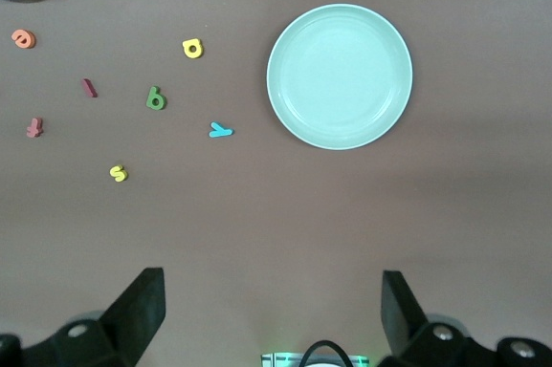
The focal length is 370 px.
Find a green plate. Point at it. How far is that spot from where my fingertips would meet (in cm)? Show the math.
Where the fingertips would meet: pixel (276, 278), depth ≈ 16.4 cm
Green plate: pixel (340, 73), depth ≈ 52.5 cm
Forward = object depth − fingertip depth = 52.5 − 16.4 = 36.1 cm
Right of the fingertips ≈ 6.6 cm
Down from the fingertips ≈ -16.0 cm
Distance = √(forward² + right² + down²) = √(36.1² + 6.6² + (-16.0)²) = 40.0 cm
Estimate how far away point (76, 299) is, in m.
0.663
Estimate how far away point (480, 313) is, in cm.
63.3
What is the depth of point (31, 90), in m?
0.556
